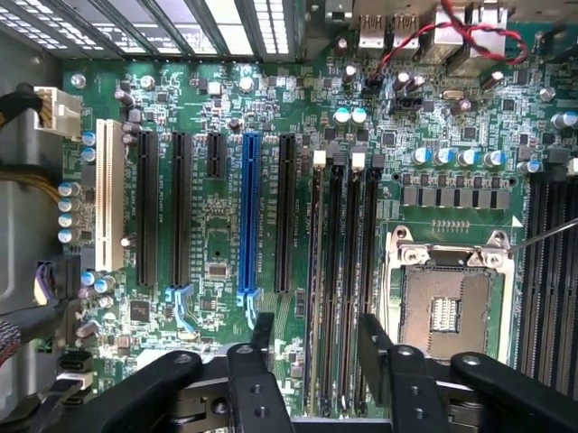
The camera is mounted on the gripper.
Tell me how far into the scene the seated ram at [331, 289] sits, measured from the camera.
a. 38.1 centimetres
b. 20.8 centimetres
b.
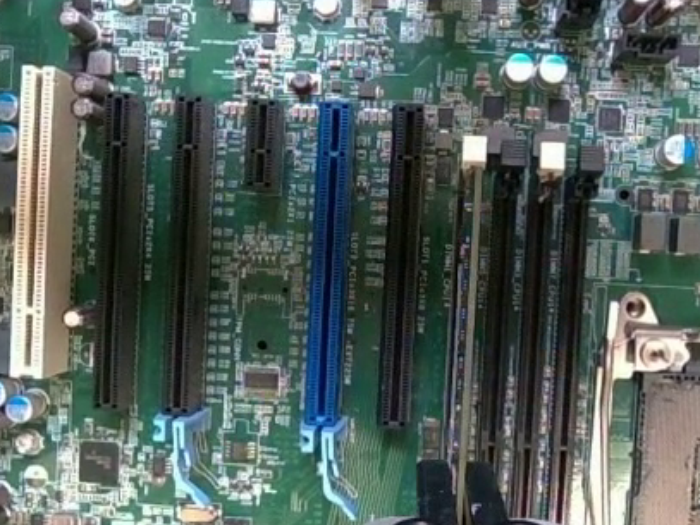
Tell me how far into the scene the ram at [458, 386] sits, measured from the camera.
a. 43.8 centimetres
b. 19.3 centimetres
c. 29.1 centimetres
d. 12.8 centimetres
b.
